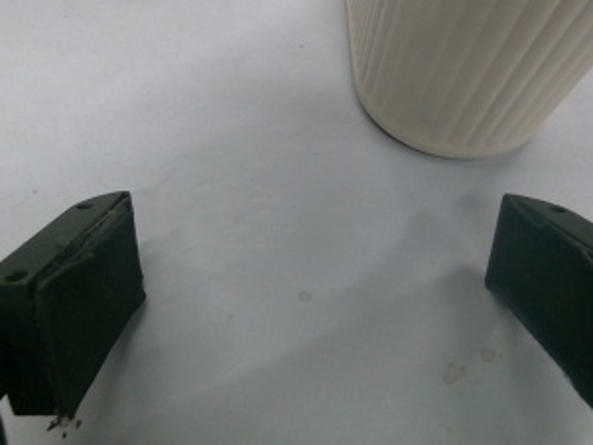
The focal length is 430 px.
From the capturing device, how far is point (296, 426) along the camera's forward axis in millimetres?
91

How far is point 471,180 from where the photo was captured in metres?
0.118

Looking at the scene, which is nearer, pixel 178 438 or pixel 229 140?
pixel 178 438

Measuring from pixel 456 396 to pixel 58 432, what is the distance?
85 millimetres

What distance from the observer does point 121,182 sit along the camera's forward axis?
11.4cm

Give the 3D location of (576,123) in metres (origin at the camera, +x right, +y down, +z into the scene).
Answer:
(0.083, -0.030, 0.128)

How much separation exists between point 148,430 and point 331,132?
0.088 m

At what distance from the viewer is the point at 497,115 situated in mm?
105

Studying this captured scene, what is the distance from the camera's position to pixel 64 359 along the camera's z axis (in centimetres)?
6.7

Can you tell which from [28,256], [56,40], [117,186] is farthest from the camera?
[56,40]

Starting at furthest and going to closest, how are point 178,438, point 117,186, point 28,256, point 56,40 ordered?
point 56,40, point 117,186, point 178,438, point 28,256

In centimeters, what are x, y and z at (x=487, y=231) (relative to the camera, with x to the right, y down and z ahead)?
(5.0, 0.2, 11.2)

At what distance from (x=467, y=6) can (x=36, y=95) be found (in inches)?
4.66

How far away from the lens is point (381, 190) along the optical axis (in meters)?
0.116

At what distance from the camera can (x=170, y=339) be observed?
9.7cm

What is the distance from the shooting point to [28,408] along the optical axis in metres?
0.066

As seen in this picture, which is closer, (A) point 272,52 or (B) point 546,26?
(B) point 546,26

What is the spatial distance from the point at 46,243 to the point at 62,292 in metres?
0.010

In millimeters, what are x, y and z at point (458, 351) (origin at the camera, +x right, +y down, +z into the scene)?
(37, 30, 99)

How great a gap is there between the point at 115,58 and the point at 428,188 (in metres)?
0.103

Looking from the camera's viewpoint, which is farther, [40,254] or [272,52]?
[272,52]

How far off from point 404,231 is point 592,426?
0.058m

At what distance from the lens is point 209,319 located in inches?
3.93
